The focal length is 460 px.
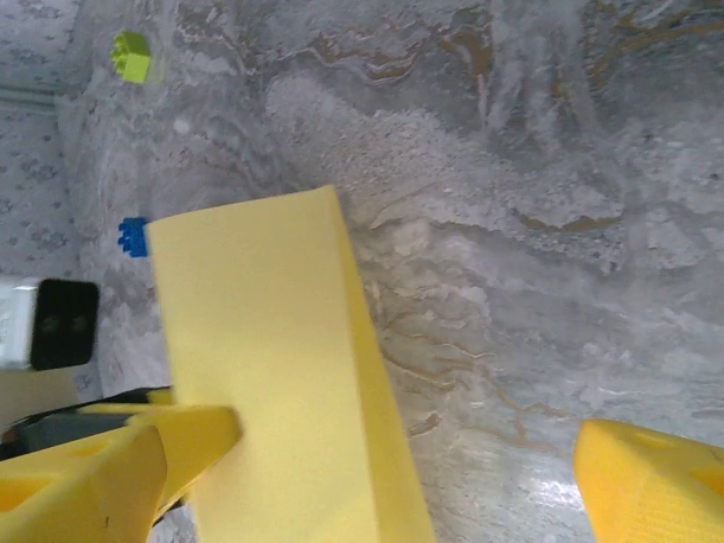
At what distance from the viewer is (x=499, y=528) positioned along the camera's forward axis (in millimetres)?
202

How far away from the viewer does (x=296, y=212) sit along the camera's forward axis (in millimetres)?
182

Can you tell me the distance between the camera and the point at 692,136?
137mm

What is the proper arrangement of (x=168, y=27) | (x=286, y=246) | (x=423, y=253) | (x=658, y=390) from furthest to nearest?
1. (x=168, y=27)
2. (x=423, y=253)
3. (x=286, y=246)
4. (x=658, y=390)

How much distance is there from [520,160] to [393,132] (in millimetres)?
69

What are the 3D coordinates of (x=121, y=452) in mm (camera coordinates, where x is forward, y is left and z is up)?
(80, 42, -31)

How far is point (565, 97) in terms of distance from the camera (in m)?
0.162

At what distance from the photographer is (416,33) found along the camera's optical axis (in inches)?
8.14

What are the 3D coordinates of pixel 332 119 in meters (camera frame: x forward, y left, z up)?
(0.255, 0.016, 0.084)

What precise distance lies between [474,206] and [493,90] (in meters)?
0.047

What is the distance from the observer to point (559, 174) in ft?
0.547

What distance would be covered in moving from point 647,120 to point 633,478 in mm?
117

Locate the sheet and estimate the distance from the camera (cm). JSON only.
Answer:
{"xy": [281, 376], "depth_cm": 18.4}

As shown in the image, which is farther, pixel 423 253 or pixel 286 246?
pixel 423 253

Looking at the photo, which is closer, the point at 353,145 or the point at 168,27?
the point at 353,145

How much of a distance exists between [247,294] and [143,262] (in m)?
0.374

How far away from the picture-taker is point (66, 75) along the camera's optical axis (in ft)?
2.188

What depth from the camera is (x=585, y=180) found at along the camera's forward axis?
160mm
